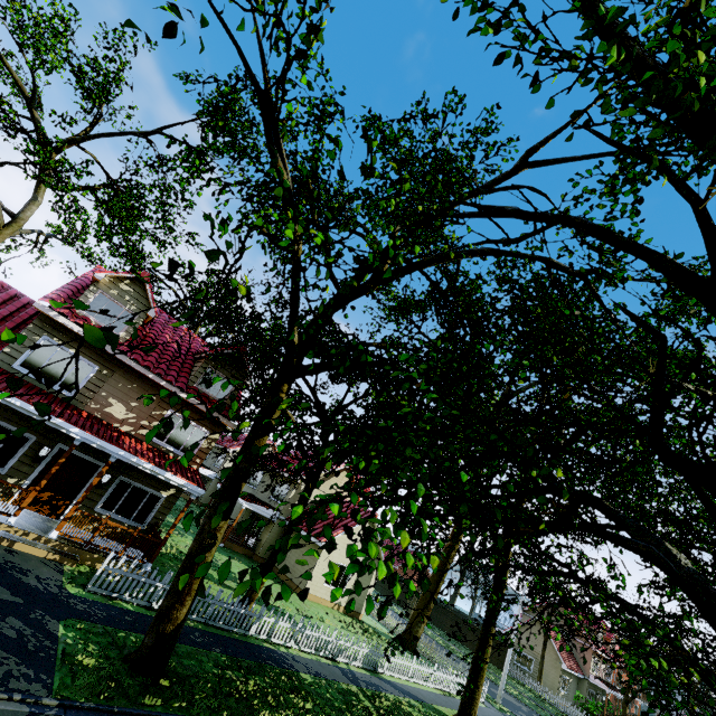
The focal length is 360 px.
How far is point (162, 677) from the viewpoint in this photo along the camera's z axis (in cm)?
854

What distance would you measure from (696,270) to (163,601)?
19.5 meters

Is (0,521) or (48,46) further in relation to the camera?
(48,46)

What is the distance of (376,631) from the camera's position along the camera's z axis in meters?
24.4

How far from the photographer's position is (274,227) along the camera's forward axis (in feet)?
39.0

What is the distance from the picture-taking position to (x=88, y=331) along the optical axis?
92.1 inches

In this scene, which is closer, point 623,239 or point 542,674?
point 623,239

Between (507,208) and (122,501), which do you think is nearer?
(507,208)

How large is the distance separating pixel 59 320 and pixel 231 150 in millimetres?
8462

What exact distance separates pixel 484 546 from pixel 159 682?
1175 centimetres

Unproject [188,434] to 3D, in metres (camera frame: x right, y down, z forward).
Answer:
(-7.38, 3.34, 15.59)

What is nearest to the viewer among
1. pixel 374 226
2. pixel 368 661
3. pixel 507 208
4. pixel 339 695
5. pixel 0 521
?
pixel 374 226

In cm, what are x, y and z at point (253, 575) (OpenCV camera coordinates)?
(-86, 179, 294)

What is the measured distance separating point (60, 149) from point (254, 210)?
29.5 meters

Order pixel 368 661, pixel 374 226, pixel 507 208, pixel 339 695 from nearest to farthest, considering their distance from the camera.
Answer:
pixel 374 226 → pixel 507 208 → pixel 339 695 → pixel 368 661

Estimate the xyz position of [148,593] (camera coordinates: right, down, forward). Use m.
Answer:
(-6.59, 7.40, 11.25)

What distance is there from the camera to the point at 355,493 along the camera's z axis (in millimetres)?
3791

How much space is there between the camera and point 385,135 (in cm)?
1000

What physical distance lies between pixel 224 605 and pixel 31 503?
7.53m

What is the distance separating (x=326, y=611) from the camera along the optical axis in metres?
22.4

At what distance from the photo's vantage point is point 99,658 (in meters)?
8.04

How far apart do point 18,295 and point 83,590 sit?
1232 cm

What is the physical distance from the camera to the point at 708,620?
4.15 meters
